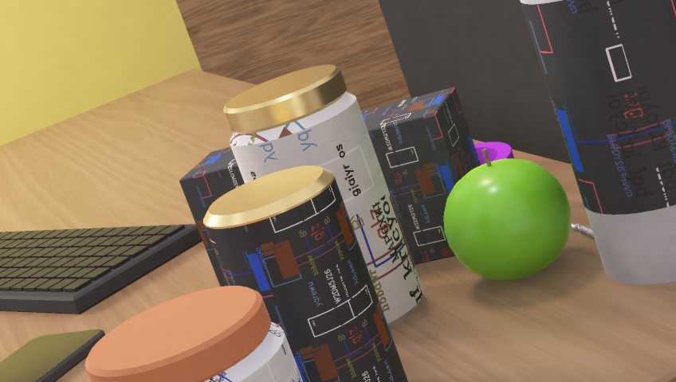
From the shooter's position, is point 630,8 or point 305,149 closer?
point 630,8

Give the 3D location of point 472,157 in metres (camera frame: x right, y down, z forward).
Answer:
(0.085, -0.021, 0.890)

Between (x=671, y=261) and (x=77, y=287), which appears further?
(x=77, y=287)

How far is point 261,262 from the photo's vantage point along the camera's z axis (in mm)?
646

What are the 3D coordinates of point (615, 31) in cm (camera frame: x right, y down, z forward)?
(13.4, -7.7, 68.1)

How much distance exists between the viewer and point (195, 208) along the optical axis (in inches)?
35.77

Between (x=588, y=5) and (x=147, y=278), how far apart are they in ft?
1.600

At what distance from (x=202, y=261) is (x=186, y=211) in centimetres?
17.4

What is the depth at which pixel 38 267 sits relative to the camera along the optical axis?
1.137 m

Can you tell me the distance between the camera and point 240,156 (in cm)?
77.1

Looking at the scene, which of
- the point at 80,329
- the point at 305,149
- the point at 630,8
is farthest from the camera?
the point at 80,329

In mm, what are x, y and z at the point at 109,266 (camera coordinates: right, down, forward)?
(-172, 57, 1062)

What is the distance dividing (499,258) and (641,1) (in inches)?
6.56

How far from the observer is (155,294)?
100.9 cm

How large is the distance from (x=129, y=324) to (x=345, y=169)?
0.616 ft

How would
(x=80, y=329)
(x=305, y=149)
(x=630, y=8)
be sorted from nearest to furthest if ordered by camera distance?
(x=630, y=8), (x=305, y=149), (x=80, y=329)

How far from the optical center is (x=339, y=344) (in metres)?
0.657

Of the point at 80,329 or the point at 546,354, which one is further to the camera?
the point at 80,329

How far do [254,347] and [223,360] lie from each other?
1.7 centimetres

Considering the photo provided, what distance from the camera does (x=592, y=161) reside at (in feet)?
2.350

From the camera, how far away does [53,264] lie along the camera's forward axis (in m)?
1.125

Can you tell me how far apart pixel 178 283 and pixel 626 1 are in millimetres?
453

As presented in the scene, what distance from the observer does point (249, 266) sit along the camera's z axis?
648 mm
